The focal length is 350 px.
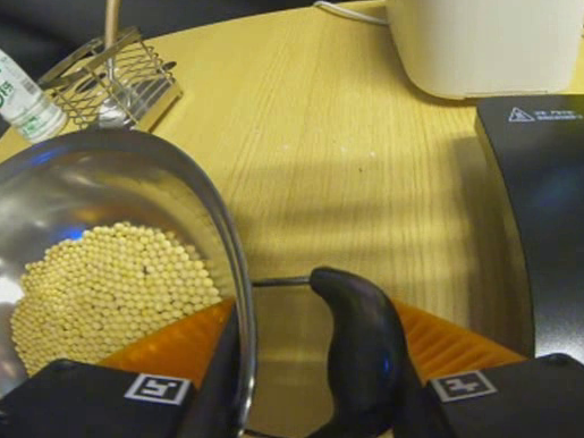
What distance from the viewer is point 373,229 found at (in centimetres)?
18.7

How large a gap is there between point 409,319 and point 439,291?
0.051 meters

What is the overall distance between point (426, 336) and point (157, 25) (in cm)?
70.7

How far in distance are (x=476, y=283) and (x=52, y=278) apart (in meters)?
0.279

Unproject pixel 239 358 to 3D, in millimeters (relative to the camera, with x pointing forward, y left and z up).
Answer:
(100, 17, -50)

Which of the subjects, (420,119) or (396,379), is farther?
(420,119)

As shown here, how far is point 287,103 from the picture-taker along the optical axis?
0.268 m

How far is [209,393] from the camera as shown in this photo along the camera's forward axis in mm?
76

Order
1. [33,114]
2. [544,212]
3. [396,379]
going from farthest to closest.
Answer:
1. [33,114]
2. [544,212]
3. [396,379]

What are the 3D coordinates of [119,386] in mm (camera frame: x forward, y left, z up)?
(66, 43, -49)

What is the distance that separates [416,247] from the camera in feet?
0.569

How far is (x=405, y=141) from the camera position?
21.4cm

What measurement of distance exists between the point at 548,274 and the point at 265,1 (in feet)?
2.022

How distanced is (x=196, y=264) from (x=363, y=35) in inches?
11.97

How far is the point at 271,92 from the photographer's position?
0.283 metres

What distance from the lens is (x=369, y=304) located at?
115mm

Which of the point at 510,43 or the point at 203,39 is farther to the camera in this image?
the point at 203,39

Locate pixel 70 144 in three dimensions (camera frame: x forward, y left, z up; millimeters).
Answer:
(182, 145, 50)

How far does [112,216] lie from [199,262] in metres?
0.078

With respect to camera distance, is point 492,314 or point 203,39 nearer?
point 492,314

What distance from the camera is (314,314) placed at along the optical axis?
0.169m

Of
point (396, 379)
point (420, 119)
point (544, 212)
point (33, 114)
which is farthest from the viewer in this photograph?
point (33, 114)

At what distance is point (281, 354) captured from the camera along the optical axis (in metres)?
0.161
